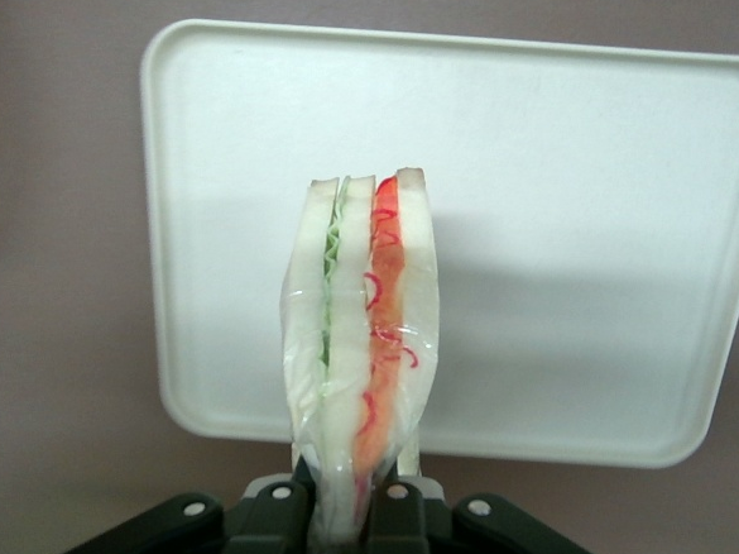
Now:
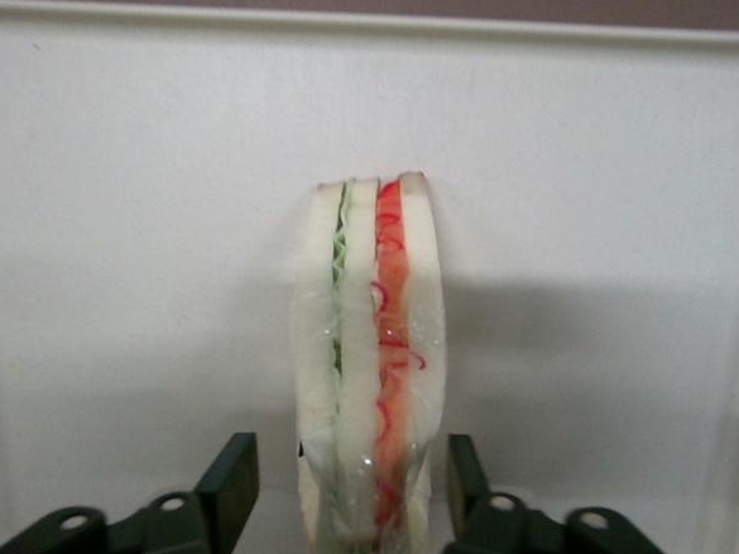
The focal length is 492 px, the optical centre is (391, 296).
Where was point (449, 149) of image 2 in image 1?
[519, 131]
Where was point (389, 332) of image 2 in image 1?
moved
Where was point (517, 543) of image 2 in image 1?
on the gripper
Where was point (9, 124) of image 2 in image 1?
[217, 105]
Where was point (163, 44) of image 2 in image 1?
[326, 52]
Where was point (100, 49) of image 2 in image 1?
[283, 54]
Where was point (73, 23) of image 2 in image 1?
[267, 36]
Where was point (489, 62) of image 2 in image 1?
[552, 70]
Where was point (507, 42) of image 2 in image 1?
[565, 56]
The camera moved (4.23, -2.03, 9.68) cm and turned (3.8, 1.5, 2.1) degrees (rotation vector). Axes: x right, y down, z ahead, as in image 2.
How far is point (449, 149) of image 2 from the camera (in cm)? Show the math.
Same point in image 1: (519, 131)
Lens distortion: small
Without the rotation = (519, 131) rotated by (-3.8, -1.5, -2.1) degrees = (498, 163)
Shift in x = 498 - 449 = 49 px
Pixels from centre = 498 - 391 = 107 px
Depth = (focal length * move right - pixels from centre * move ahead) / shift = (492 * 4.23 - 107 * 9.68) / 49 = (2081.16 - 1035.76) / 49 = 1045.4 / 49 = 21.3 cm
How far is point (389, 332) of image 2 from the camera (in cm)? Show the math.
Same point in image 1: it moved, so can't triangulate
Depth ≈ 15.6 cm
